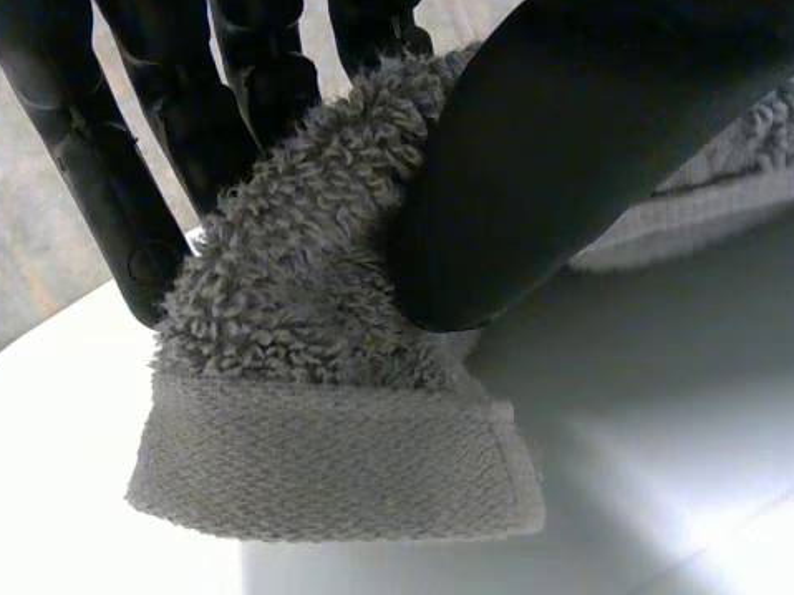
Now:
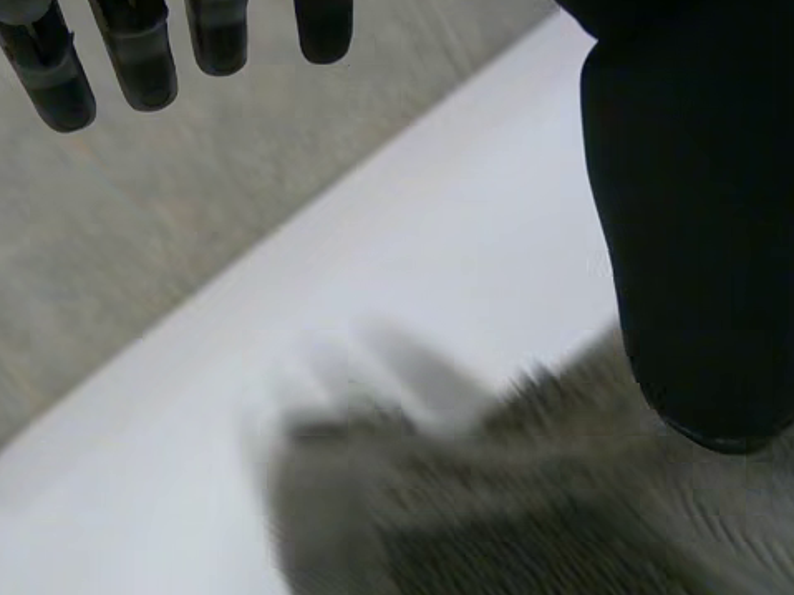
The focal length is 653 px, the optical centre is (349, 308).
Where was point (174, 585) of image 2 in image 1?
[139, 425]
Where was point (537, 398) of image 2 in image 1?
moved
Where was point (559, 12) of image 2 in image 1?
hidden
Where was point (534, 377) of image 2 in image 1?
moved
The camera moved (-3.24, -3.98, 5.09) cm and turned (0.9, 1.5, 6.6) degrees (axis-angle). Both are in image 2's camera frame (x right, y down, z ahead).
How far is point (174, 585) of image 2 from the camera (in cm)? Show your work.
Match in image 1: (139, 425)
Lens distortion: small
Without the rotation = (139, 425) rotated by (-0.9, -1.5, -6.6) degrees = (135, 461)
Parallax in y = 461 - 585 = -124 px
Pixels from centre = 461 - 308 = 153 px
Depth = (focal length * move down - pixels from centre * move ahead) / parallax = (653 * (-3.98) - 153 * 5.09) / (-124) = (-2598.94 - 778.77) / (-124) = -3377.71 / (-124) = 27.2 cm
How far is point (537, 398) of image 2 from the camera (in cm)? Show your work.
Match in image 1: it moved, so can't triangulate
Depth: about 23.0 cm
